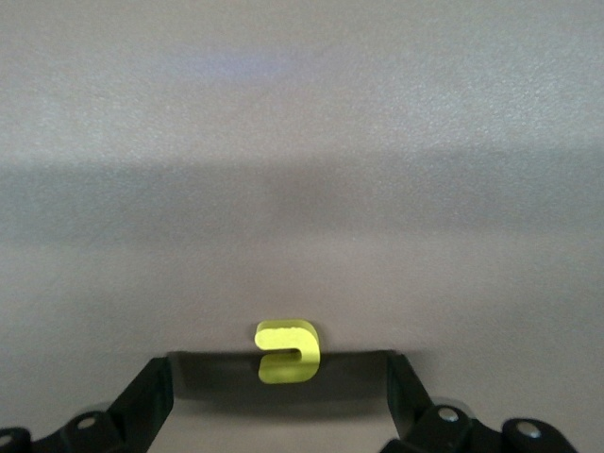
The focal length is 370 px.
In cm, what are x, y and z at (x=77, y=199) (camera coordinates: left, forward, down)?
(8.6, 13.7, -1.1)

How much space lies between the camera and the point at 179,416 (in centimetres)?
15.4

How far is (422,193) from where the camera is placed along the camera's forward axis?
0.439 ft

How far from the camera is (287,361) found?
0.141 metres

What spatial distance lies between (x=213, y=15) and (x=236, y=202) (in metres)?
0.065

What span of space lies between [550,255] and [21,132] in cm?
20.3

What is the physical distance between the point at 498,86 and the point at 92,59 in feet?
0.469

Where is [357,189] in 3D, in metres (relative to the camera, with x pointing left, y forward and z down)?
(-0.019, 0.134, -0.014)

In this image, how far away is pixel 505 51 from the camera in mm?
124

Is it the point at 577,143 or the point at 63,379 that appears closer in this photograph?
the point at 577,143

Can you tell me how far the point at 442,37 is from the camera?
12.4 centimetres

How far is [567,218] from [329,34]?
0.110 meters

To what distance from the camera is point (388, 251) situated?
138mm

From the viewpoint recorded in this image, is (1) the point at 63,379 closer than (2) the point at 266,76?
No

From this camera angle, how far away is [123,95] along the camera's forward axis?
0.130m

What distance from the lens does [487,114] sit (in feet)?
0.421

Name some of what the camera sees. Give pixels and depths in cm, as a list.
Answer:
- small yellow-green letter [309, 352]: 13.7 cm
